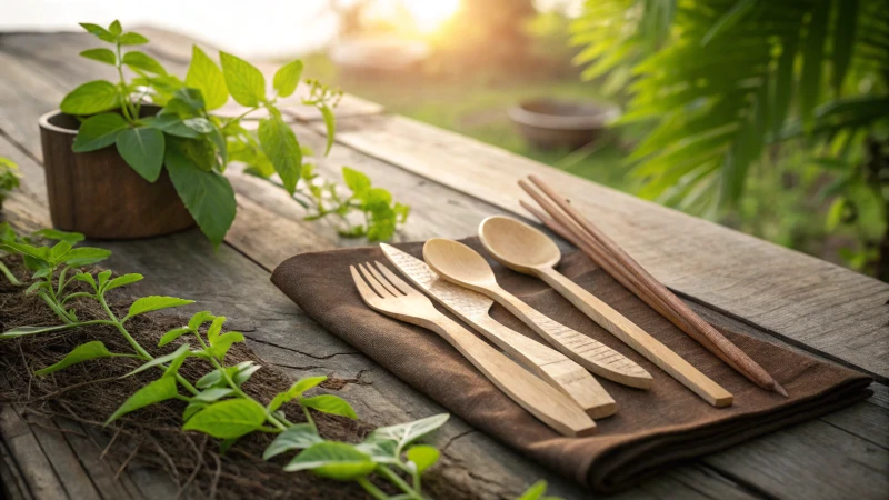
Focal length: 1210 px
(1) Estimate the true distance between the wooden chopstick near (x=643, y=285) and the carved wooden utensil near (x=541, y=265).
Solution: 71 millimetres
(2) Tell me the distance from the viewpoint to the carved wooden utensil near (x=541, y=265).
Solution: 748 millimetres
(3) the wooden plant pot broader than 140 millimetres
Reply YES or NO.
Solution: NO
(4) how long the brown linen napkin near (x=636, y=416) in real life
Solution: 305 millimetres
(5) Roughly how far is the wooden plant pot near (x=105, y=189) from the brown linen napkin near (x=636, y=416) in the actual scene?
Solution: 387 millimetres
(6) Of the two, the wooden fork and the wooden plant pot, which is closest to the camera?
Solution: the wooden fork
